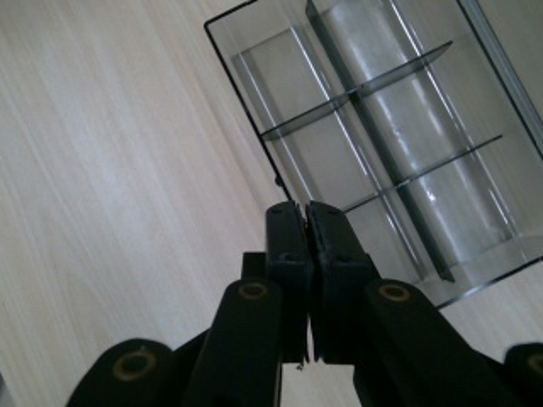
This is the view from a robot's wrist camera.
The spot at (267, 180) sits 231mm from the camera.
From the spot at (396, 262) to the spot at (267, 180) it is 93mm.
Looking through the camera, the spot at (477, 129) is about 226mm away.
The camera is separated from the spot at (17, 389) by 231mm.
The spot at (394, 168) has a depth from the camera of 228mm.
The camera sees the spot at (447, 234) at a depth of 225mm.
